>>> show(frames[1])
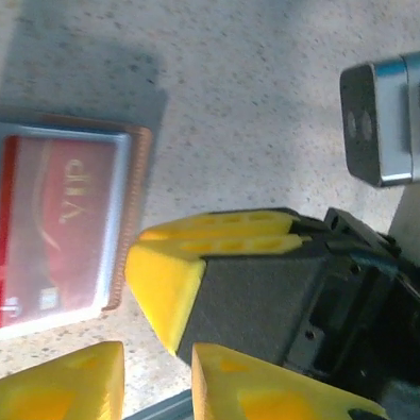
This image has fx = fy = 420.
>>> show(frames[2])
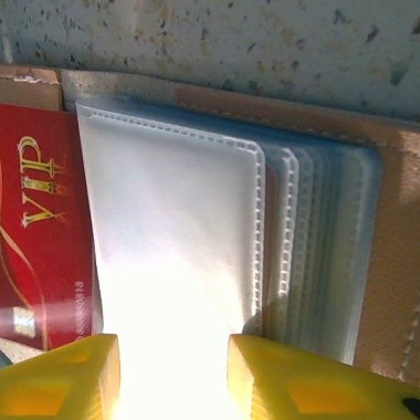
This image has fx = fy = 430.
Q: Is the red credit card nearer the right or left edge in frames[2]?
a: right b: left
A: b: left
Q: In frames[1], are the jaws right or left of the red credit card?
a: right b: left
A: a: right
